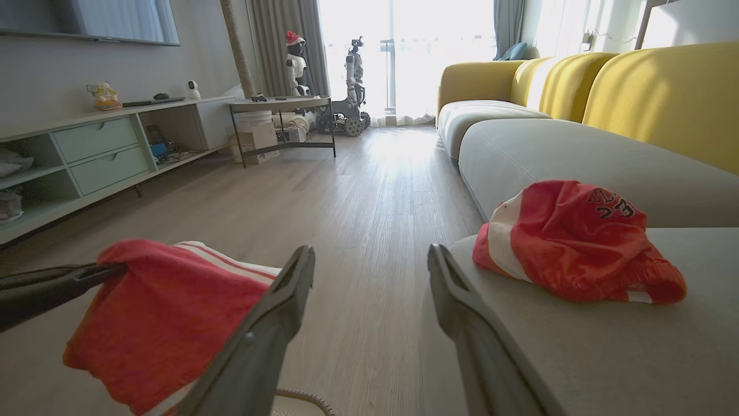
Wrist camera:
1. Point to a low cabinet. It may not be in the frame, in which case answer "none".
(98, 150)
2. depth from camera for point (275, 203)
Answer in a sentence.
Point (275, 203) sits about 1.60 m away.
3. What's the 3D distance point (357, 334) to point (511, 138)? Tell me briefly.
Close to 0.89 m.
